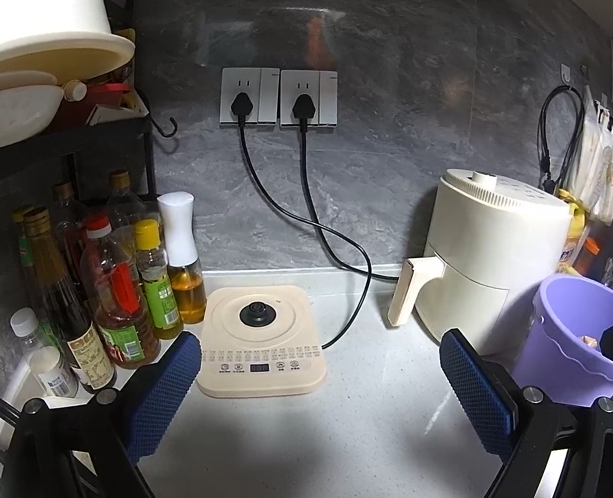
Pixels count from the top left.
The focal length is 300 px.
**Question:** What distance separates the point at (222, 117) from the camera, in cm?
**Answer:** 40.6 centimeters

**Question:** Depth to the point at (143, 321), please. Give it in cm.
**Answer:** 36.1 centimeters

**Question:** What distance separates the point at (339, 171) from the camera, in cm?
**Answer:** 47.9 centimeters

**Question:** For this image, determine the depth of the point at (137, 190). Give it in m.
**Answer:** 0.422 meters

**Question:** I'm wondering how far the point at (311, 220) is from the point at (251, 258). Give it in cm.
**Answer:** 12.6 centimeters

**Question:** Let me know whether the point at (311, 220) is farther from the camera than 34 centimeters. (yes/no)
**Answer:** yes

